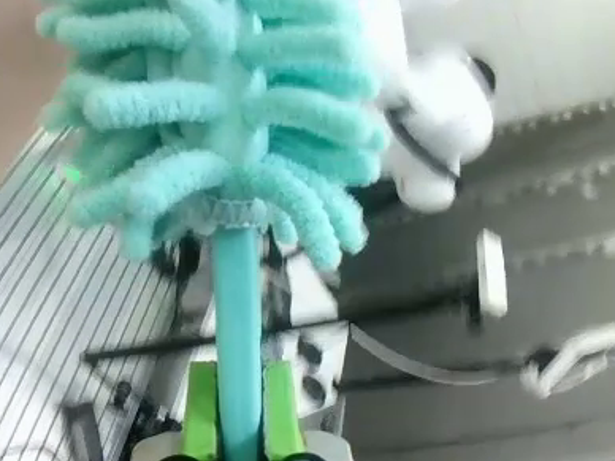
<question>Depth to the fluffy teal duster seen at (214, 65), please. (in feet)</question>
<answer>Roughly 0.3 feet from the viewpoint.</answer>
<question>what's the real distance the fluffy teal duster seen at (214, 65) to point (492, 439)
(in feet)</question>
<answer>About 9.3 feet.</answer>
<question>How far does point (376, 442) lie from the point of view of this shot? (in feet)</question>
<answer>Around 9.4 feet.</answer>
<question>3.8 feet — is point (10, 285) closer than that to the camera? True or false?</question>
<answer>true</answer>
<question>Compute the depth of point (598, 268) in camera coordinates. (in feet)</question>
<answer>It's about 9.5 feet away.</answer>
<question>Which is the closer of the two, point (496, 342) or point (536, 13)?</question>
<answer>Point (496, 342) is the nearer one.</answer>
